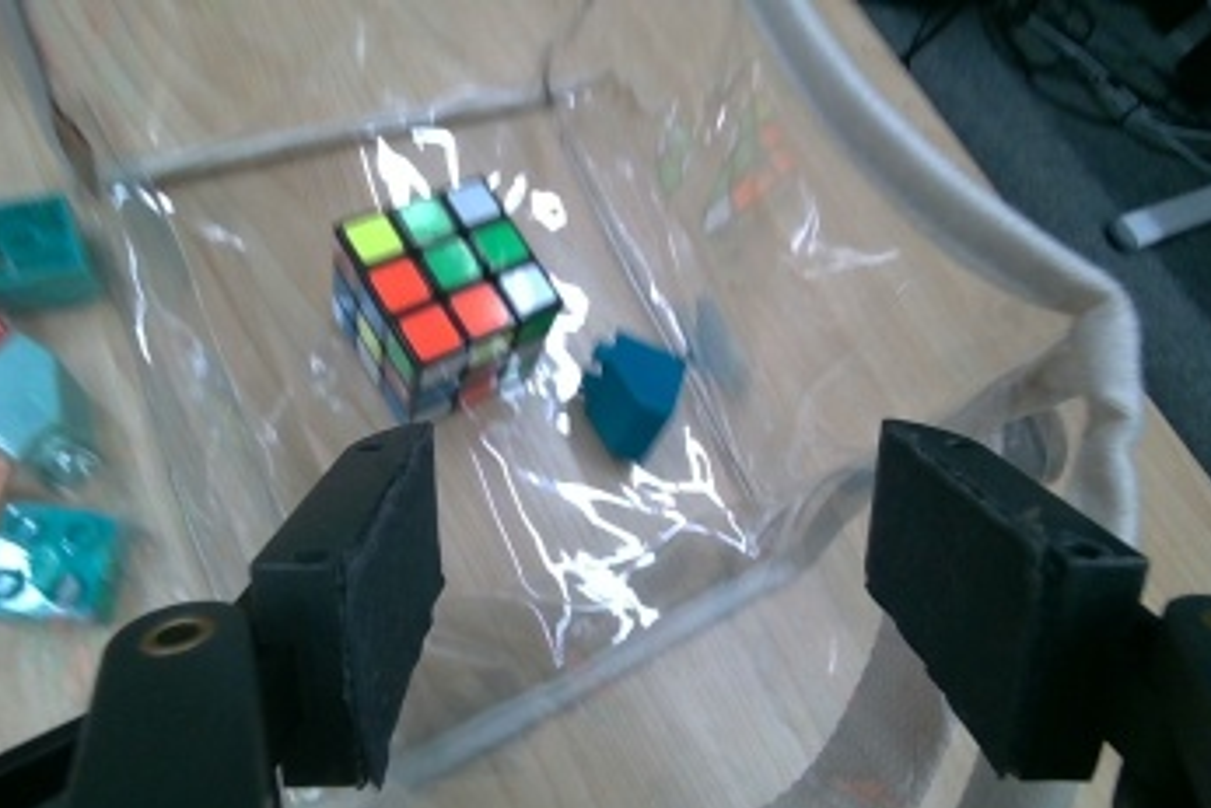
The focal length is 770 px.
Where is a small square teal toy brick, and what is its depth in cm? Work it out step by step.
Pixel: (26, 267)
Edges: (23, 202), (33, 307)
Size in the image = sqrt((33 - 23)^2 + (307 - 202)^2) = 105 px
Real size: about 3.6 cm
Distance = focal length * real size / size in the image = 770 * 3.6 / 105 = 26.4 cm
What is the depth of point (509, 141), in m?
0.34
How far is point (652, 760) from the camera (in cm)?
25.8
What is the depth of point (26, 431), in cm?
21.8
